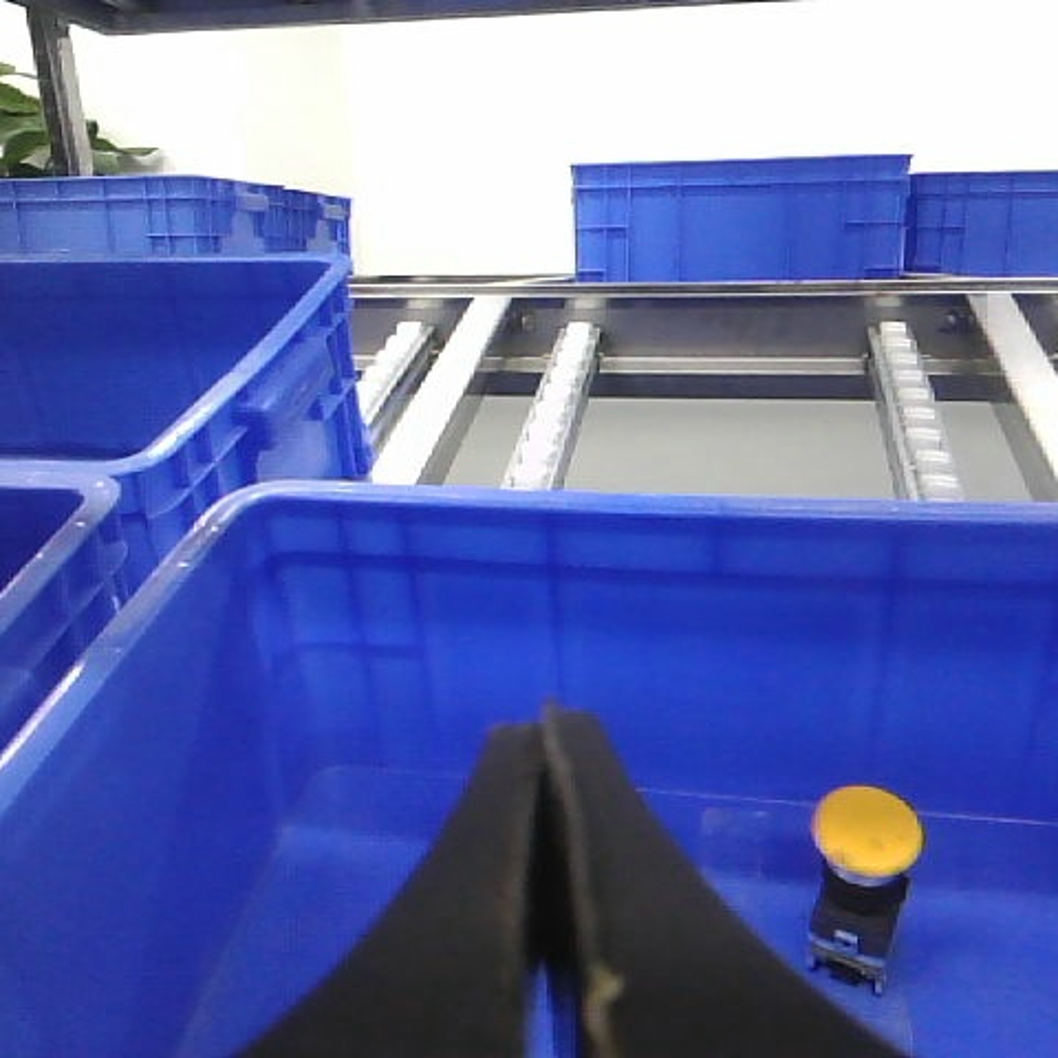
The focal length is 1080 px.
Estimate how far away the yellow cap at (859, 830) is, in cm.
38.3
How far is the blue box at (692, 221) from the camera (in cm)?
142.2
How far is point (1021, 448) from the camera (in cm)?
83.8
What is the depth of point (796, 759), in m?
0.497
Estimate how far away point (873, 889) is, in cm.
40.2
